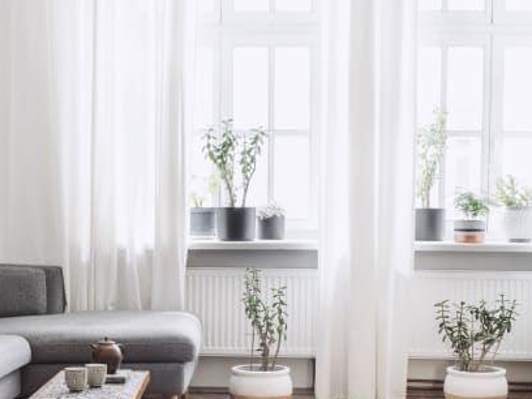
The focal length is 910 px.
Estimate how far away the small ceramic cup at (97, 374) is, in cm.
295.8
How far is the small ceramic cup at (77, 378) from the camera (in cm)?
287.7
